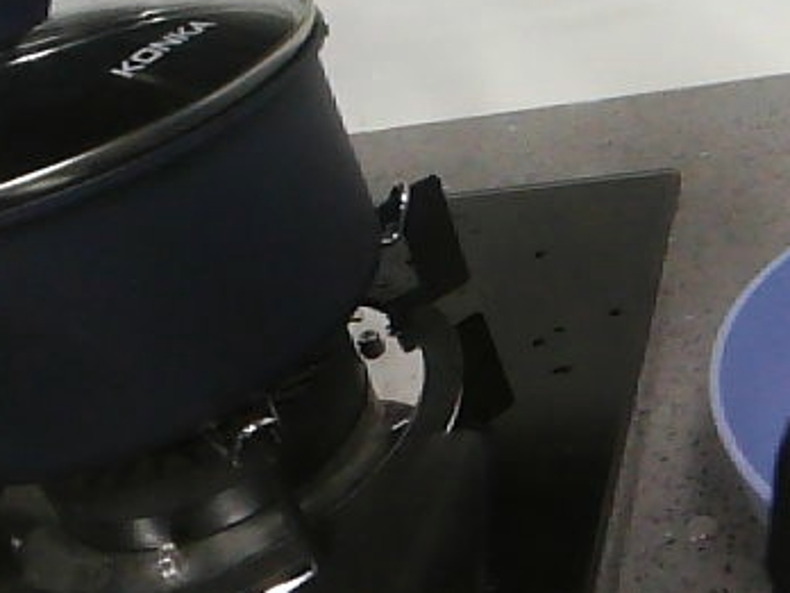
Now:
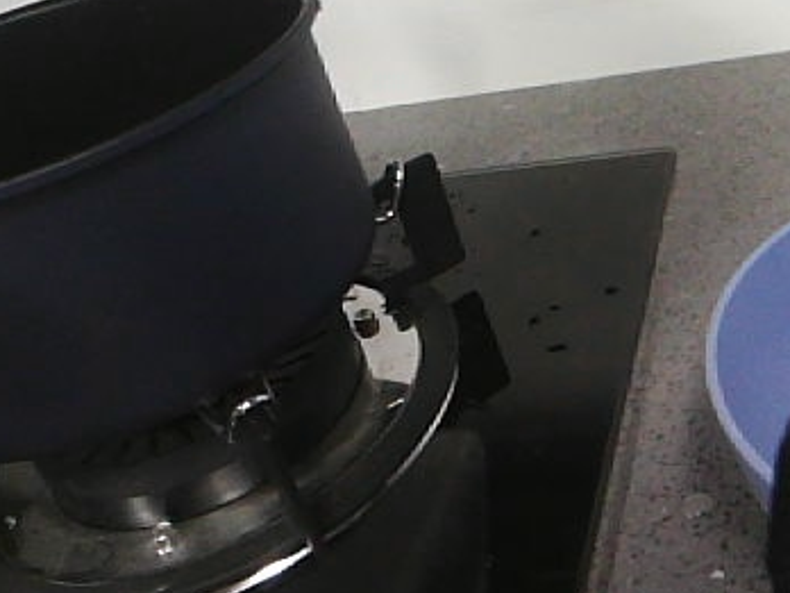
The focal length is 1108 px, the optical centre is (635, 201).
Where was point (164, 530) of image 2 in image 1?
[168, 552]
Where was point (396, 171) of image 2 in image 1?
[401, 193]
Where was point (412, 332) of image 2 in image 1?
[416, 354]
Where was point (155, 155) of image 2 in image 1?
[163, 178]
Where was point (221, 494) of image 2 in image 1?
[226, 516]
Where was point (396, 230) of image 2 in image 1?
[401, 251]
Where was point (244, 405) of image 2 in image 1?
[249, 427]
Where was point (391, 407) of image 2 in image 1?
[396, 428]
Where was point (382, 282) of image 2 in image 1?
[386, 304]
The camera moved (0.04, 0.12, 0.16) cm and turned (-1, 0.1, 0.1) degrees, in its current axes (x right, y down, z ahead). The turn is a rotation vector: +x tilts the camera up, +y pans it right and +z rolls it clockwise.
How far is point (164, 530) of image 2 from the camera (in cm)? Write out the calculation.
Same point in image 1: (168, 552)
Lens distortion: small
Corrected for the turn = (168, 552) rotated by (1, -0.1, -0.1) degrees = (169, 532)
Disparity in x = 169 − 164 = 5 px, too small to triangulate
Depth ≈ 34.8 cm
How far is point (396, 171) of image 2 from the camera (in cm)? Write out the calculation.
Same point in image 1: (401, 193)
Lens distortion: small
Corrected for the turn = (401, 193) rotated by (1, -0.1, -0.1) degrees = (399, 174)
Disparity in x = 399 − 396 = 3 px, too small to triangulate
Depth ≈ 41.9 cm
